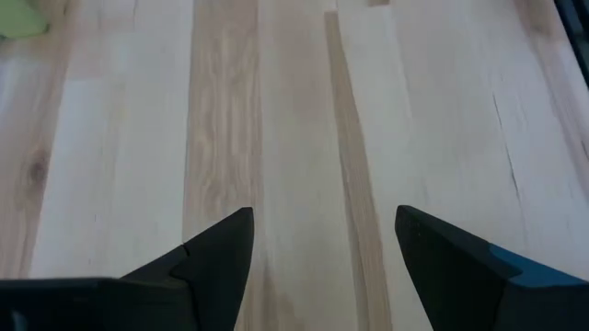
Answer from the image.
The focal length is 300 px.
Query: Depth reading at pixel <451, 100>? No need to be exact. Spell it out.
Result: one hundred seventy-one millimetres
Query: Of pixel <372, 15> and pixel <274, 241>, which lies nearer to the camera?
Result: pixel <274, 241>
Query: So how far away from us is pixel <123, 176> in this picture? No need to be exact. Spell it out.
Result: one hundred seventy-five millimetres
Query: What's the camera's distance to pixel <541, 171>? No need to be exact. Spell it out.
Result: one hundred fifty-five millimetres
Query: Work out how far pixel <372, 15> is from pixel <351, 134>. No need to be exact. Spell it out.
Result: eighty-six millimetres
